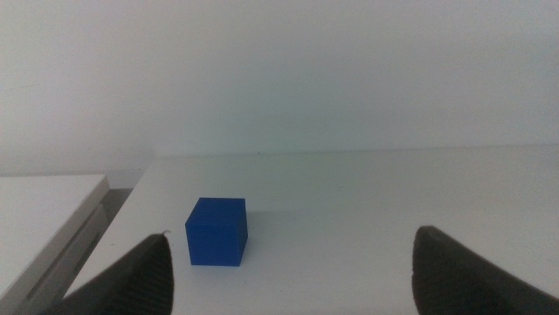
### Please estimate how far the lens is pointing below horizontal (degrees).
26

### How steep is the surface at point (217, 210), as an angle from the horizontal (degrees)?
2

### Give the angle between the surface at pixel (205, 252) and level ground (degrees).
86

